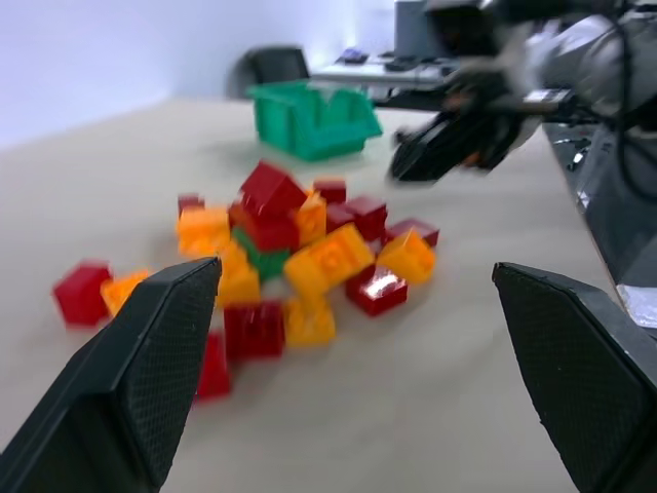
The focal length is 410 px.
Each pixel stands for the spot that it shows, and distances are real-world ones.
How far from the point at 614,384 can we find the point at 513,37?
26.2 centimetres

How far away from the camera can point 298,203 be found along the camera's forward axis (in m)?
0.282

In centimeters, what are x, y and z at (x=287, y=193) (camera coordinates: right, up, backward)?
(-2.8, 3.7, -27.6)

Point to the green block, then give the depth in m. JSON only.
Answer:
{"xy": [265, 258], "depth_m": 0.284}

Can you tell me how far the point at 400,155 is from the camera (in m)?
0.289

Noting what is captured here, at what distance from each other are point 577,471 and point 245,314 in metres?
0.176

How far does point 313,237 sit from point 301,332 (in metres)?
0.086

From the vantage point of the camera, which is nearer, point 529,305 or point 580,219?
point 529,305

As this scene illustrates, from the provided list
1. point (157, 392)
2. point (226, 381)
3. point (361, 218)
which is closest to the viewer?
point (157, 392)

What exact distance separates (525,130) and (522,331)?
23.9 centimetres

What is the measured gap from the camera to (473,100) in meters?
0.270

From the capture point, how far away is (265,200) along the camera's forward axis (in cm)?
27.0

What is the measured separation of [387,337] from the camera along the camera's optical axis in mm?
256

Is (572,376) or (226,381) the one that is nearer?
(572,376)

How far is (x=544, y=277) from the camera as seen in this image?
0.278 ft

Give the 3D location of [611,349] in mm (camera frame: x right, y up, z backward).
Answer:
(45, -16, -63)

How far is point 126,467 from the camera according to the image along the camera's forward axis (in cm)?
6.3

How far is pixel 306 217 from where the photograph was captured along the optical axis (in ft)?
0.953
